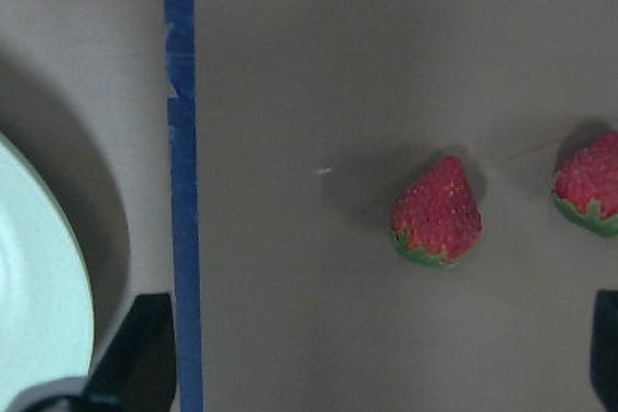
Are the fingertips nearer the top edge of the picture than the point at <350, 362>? Yes.
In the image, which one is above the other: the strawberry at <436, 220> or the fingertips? In the image, the strawberry at <436, 220> is above the fingertips.
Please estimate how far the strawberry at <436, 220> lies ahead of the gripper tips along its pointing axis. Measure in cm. Around 7.7 cm to go.
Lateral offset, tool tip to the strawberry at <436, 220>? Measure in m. Best guess: 0.022 m to the right.
